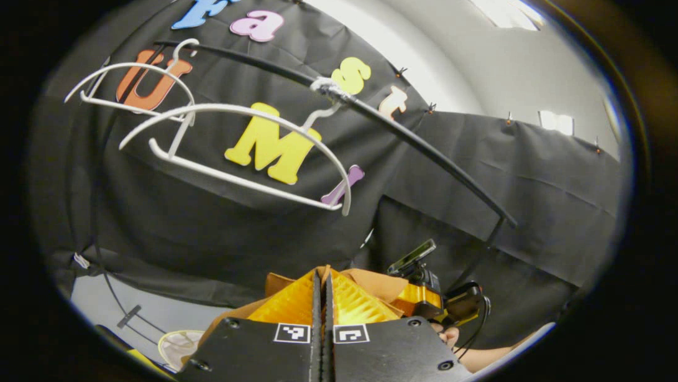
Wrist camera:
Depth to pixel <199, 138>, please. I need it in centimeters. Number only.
55.8

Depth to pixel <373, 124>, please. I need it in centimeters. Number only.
89.8

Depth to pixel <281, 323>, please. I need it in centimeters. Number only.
7.1

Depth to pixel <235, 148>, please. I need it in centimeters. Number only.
64.2

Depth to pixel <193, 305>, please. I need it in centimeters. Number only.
75.3

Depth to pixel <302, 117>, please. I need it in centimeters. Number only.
73.8

